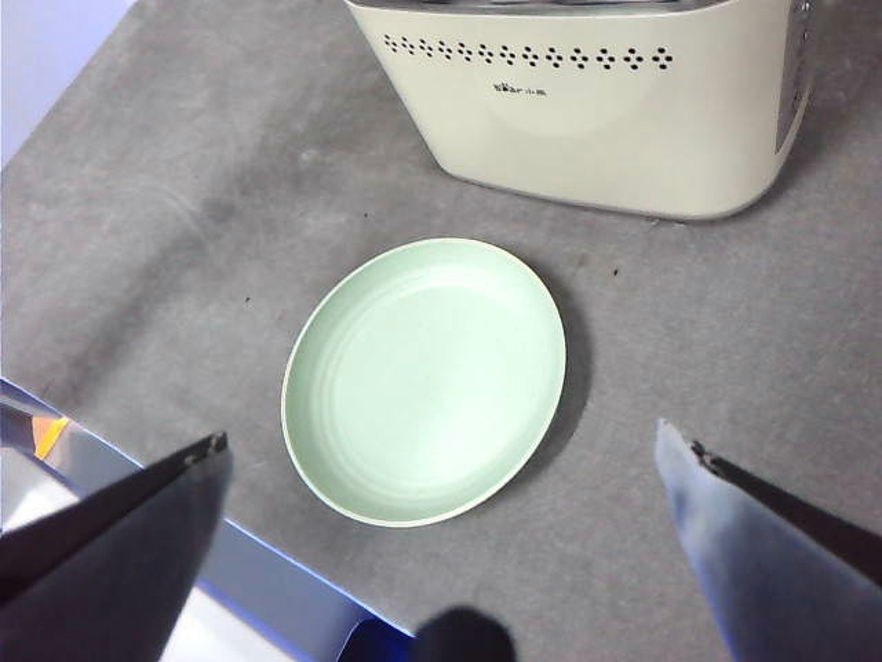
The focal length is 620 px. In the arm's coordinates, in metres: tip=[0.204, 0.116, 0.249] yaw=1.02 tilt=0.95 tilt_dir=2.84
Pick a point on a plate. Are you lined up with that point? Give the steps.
Plate: at (423, 379)
Going straight down, the gripper lands at: (593, 602)
Gap right in the picture: about -0.096 m
Gap up in the picture: about 0.138 m
Picture right, in the arm's axes = (cos(yaw), sin(yaw)) = (cos(1.02), sin(1.02)) = (0.523, 0.852)
Picture up, in the arm's axes = (-sin(yaw), cos(yaw)) = (-0.852, 0.523)
Move = gap right * picture right + gap up * picture up = -0.096 * (0.523, 0.852) + 0.138 * (-0.852, 0.523) = (-0.168, -0.010) m
New position = tip + move = (0.204, 0.116) + (-0.168, -0.010) = (0.036, 0.106) m
Distance to move = sqrt((-0.168)^2 + (-0.010)^2) = 0.168 m
Lined up (within 0.02 m)? 0.168 >= 0.02, so no
